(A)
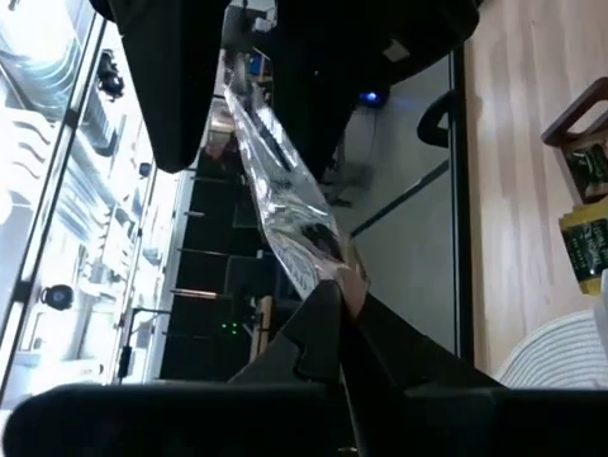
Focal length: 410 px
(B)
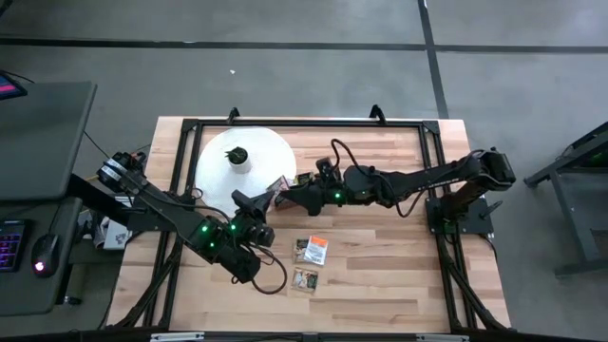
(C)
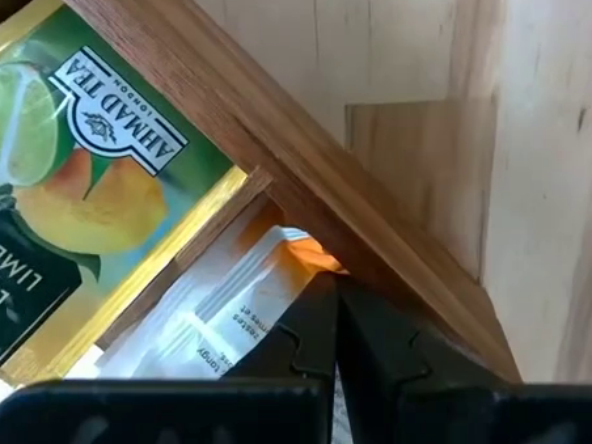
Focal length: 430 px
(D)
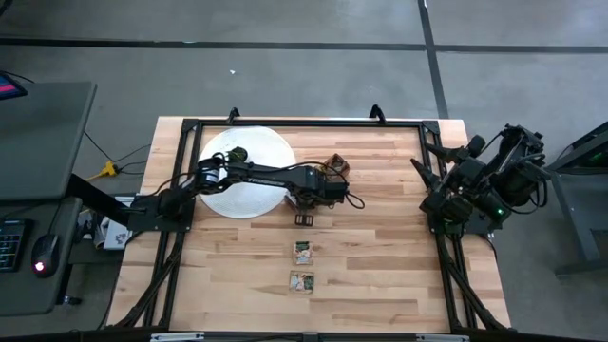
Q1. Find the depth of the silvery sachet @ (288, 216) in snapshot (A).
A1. 112 mm.

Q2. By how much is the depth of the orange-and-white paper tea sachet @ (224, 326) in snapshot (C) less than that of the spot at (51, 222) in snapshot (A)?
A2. 2749 mm.

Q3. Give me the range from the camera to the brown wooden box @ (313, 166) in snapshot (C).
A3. 95 mm.

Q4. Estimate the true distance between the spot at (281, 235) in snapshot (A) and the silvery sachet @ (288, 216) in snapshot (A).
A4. 5 mm.

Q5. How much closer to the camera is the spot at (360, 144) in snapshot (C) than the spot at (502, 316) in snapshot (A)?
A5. 359 mm.

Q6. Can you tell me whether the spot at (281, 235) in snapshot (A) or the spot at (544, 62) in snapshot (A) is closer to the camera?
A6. The spot at (281, 235) in snapshot (A).

